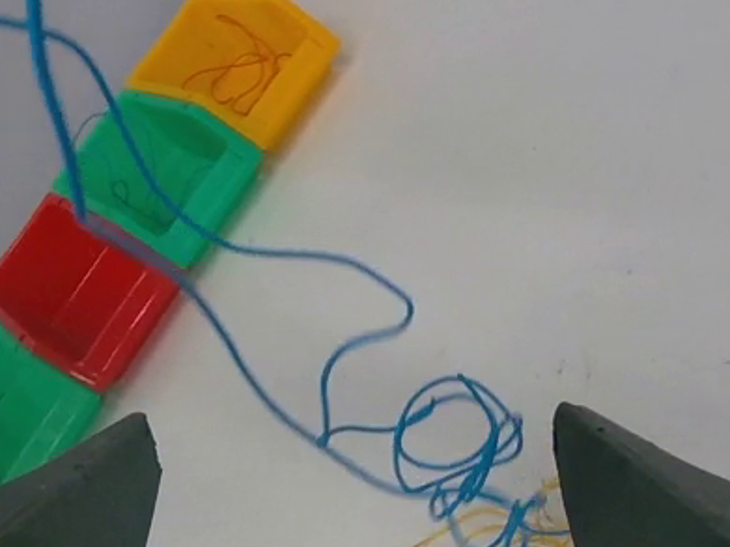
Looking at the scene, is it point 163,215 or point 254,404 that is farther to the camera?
point 163,215

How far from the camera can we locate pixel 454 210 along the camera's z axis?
0.513m

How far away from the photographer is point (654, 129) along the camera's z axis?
45.9 cm

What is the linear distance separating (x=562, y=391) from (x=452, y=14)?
36.7 centimetres

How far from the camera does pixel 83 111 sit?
0.875 m

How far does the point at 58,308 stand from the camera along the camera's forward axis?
0.707 meters

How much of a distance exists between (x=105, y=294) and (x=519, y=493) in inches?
18.11

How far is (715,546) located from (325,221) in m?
0.510

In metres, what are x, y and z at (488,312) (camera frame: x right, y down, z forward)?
(0.076, 0.025, 0.453)

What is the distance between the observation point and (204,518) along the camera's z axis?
488mm

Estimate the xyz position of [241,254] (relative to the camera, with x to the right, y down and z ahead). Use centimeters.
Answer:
(-10.3, -1.5, 61.4)

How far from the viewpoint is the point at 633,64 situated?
1.623 ft

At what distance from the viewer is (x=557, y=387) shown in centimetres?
40.2

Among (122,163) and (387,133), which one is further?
(122,163)

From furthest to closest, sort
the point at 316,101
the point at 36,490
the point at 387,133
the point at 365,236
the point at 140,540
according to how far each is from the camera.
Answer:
the point at 316,101, the point at 387,133, the point at 365,236, the point at 140,540, the point at 36,490

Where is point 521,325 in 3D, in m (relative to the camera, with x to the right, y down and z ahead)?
(0.094, 0.032, 0.435)

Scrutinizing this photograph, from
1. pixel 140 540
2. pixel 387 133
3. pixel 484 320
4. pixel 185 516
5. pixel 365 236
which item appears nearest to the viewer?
pixel 140 540

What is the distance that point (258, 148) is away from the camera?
0.621m

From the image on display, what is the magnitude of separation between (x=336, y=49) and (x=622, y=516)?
639 millimetres

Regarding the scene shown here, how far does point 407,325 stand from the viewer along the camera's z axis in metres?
0.482

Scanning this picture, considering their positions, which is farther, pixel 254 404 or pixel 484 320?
pixel 254 404

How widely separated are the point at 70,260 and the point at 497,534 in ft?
1.665

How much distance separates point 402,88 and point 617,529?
53.9 centimetres
